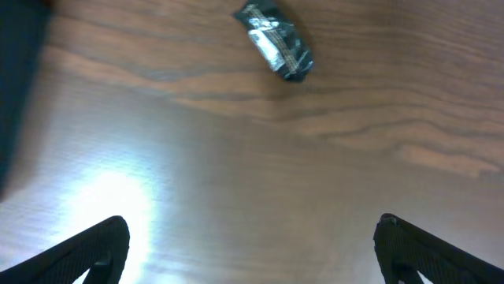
Which way is the black snack wrapper, left or right of the gripper jaws? right
How far must the jaws travel forward to reach the level of the black snack wrapper? 6 inches
